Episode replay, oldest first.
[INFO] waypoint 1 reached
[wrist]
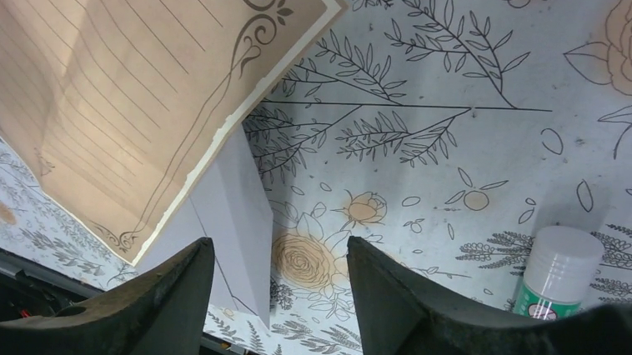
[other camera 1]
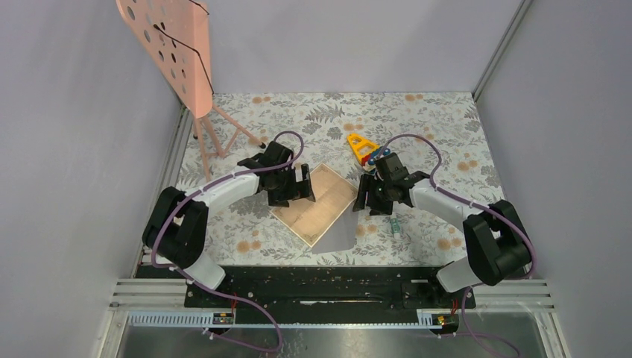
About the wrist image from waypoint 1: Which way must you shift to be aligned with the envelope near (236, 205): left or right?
left
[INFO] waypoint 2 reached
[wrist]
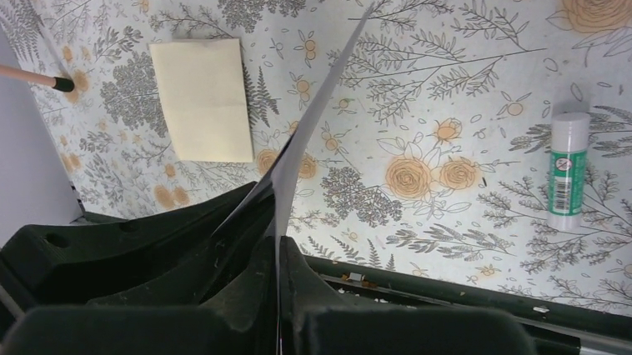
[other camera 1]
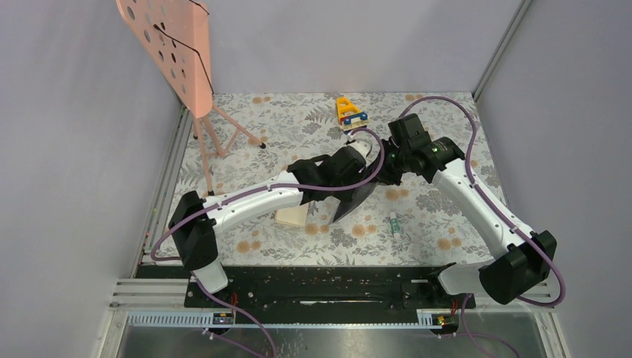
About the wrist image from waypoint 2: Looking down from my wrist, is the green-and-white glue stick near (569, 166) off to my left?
No.
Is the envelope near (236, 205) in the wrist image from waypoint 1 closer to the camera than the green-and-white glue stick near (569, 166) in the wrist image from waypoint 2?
Yes.
